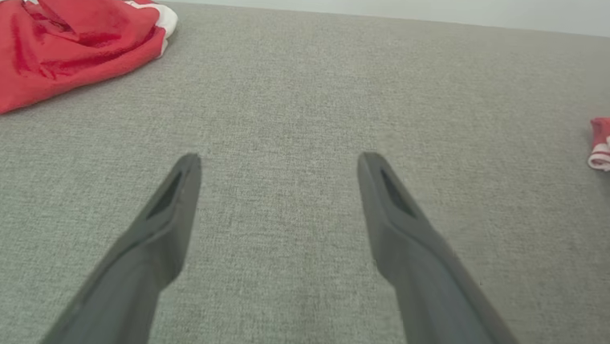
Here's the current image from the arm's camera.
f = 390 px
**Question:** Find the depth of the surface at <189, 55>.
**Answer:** ~31.5 cm

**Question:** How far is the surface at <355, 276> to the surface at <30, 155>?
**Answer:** ~20.0 cm

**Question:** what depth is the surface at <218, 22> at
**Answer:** ~38.0 cm

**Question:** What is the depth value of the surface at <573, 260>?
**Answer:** ~20.5 cm

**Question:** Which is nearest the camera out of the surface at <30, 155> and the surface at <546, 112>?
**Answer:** the surface at <30, 155>

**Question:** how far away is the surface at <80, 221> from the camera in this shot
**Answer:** ~19.2 cm

